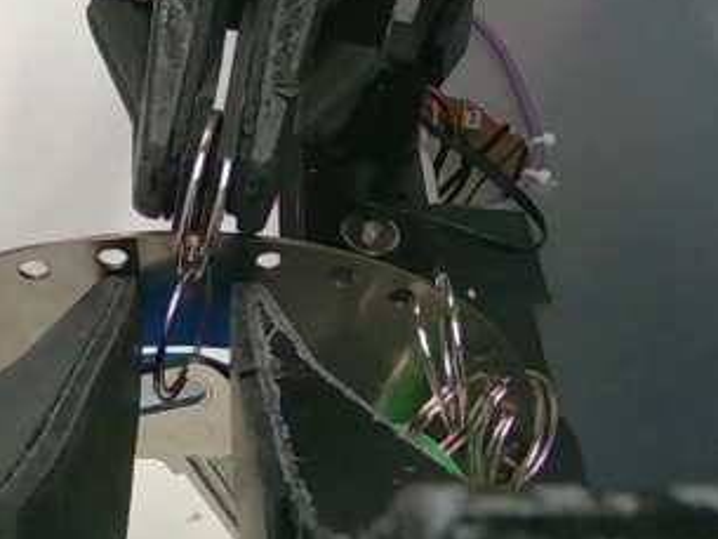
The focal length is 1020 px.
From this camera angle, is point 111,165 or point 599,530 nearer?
point 599,530

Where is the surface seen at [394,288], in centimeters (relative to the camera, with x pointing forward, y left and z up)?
(17.1, -0.5, -0.3)

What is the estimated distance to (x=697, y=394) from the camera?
52.1 cm

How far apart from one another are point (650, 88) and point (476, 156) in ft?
0.503

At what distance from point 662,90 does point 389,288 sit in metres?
0.563

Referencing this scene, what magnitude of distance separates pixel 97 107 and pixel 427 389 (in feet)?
1.449

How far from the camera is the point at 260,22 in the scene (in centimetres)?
14.5

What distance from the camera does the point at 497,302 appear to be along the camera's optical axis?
1.738 ft

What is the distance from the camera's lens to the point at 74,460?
0.285 ft

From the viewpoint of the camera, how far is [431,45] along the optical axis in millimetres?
499

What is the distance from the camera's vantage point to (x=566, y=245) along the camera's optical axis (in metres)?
0.572

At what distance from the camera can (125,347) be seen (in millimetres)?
123

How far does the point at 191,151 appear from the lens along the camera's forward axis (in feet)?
0.474

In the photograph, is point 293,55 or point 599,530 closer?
point 599,530

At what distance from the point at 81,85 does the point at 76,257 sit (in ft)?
1.451

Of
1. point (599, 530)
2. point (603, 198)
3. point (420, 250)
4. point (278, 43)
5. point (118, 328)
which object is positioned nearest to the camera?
point (599, 530)

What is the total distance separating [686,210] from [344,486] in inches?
22.27

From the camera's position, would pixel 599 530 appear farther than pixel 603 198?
No

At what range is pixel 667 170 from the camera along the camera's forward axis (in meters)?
0.630

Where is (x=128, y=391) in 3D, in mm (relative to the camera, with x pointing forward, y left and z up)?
(127, 29, -15)

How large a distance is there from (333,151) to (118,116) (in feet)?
0.411

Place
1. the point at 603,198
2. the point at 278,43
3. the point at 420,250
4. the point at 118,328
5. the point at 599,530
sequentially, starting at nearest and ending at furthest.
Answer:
the point at 599,530
the point at 118,328
the point at 278,43
the point at 420,250
the point at 603,198

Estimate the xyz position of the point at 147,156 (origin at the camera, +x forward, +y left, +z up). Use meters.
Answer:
(0.141, 0.030, 0.016)
